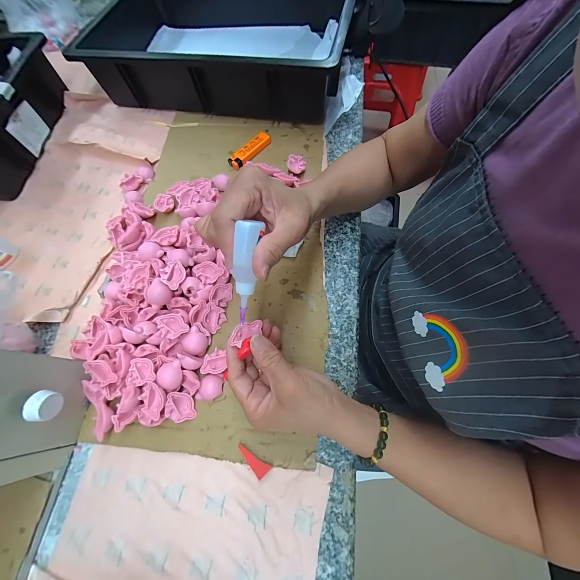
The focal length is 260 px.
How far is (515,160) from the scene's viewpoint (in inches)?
7.09

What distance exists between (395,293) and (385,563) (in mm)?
1345

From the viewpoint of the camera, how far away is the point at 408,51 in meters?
0.92

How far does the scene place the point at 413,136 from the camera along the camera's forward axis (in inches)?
11.98

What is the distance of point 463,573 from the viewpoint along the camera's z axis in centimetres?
93.0

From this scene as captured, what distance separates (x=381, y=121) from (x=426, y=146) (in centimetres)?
160.7

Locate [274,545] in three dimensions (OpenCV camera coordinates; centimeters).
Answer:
(-1.5, 24.4, 24.7)

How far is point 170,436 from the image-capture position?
0.28 meters

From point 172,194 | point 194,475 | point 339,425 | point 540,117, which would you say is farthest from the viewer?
point 172,194

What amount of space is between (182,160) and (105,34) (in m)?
0.28

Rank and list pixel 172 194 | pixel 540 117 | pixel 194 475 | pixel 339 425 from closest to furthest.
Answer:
pixel 540 117 → pixel 339 425 → pixel 194 475 → pixel 172 194

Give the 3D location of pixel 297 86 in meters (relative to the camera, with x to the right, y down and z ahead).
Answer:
(0.014, -0.366, 0.461)

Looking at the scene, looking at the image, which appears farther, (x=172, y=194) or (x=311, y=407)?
(x=172, y=194)

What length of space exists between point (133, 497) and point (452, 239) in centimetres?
39.7

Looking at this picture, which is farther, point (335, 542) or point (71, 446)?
point (71, 446)

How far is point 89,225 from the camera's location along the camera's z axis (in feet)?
1.31

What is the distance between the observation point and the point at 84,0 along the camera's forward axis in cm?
63.8

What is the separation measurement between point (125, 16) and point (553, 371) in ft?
2.76

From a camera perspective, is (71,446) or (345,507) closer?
(345,507)

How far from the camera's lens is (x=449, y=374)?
20.8 cm

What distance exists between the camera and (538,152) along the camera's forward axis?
0.536 feet

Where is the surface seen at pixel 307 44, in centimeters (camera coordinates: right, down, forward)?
(4.0, -54.3, 56.9)

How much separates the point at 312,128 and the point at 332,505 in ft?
1.77
